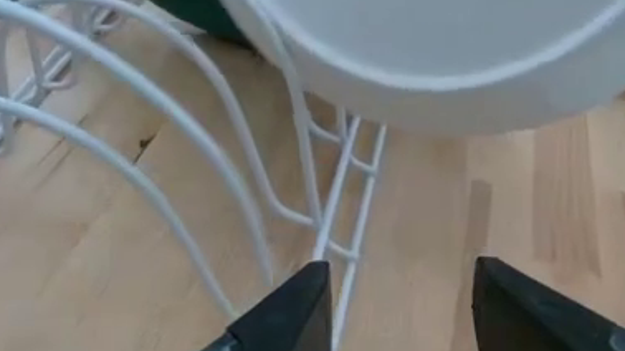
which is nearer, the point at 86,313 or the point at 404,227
The closer one is the point at 86,313.

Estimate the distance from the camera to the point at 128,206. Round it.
The camera is 34cm from the point at 128,206.

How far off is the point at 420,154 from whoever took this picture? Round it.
38cm from the camera.

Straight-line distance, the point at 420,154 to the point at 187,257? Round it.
That's roughly 18cm.

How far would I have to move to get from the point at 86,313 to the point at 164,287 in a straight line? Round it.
4cm

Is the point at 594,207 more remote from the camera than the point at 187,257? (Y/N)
Y

